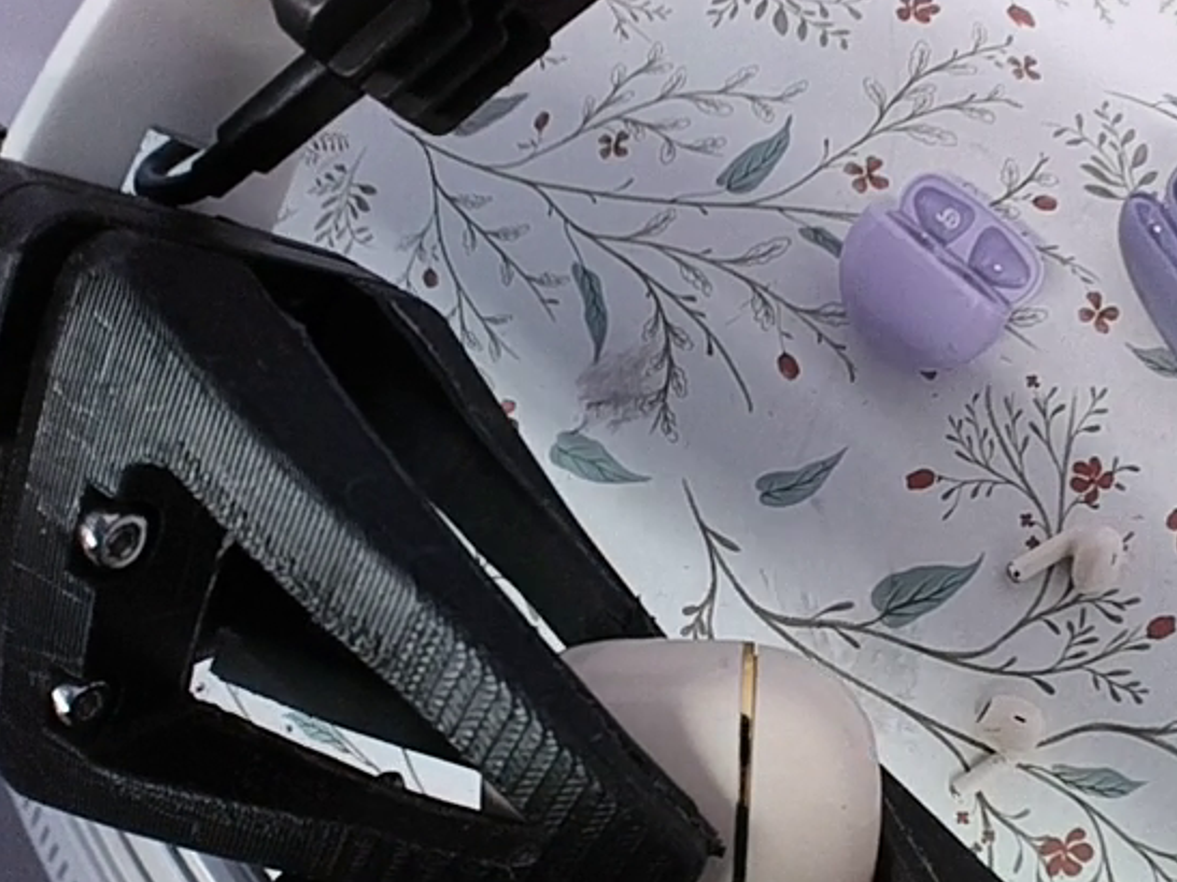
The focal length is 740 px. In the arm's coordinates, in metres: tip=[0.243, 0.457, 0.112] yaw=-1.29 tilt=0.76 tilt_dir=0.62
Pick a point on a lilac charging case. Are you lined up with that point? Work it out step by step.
Lilac charging case: pixel (941, 269)
Spot straight below the gripper: (626, 807)
Error right in the image ≈ 0.063 m
Error up in the image ≈ 0.108 m
Image right, in the arm's axes = (cos(yaw), sin(yaw)) = (cos(-1.29), sin(-1.29)) = (0.277, -0.961)
Image up, in the arm's axes = (-sin(yaw), cos(yaw)) = (0.961, 0.277)
Move = error right · image right + error up · image up = 0.063 · (0.277, -0.961) + 0.108 · (0.961, 0.277) = (0.121, -0.031) m
Target = tip + move = (0.243, 0.457) + (0.121, -0.031) = (0.364, 0.426) m
Length of the move = √(0.121² + (-0.031)²) = 0.125 m
Lined up (within 0.02 m)? 0.125 ≥ 0.02, so no
